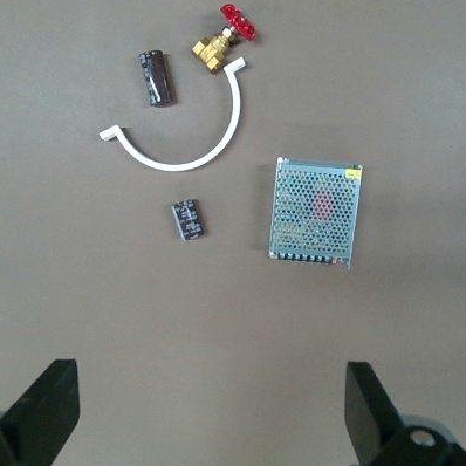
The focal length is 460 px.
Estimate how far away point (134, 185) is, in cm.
58.8
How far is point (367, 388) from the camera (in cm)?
13.0
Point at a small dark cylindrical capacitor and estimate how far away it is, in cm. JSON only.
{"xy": [151, 60], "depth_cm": 53.7}
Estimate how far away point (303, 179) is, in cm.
54.4
